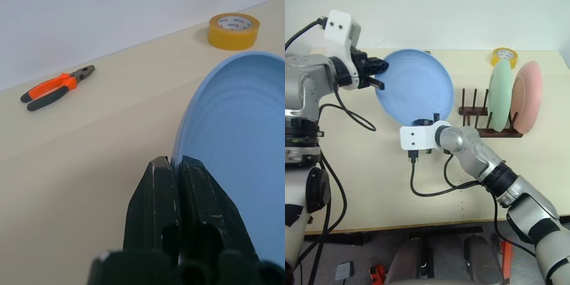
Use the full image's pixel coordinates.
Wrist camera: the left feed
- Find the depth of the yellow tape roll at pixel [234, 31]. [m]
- 0.46 metres.
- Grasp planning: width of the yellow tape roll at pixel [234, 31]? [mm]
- 97 millimetres.
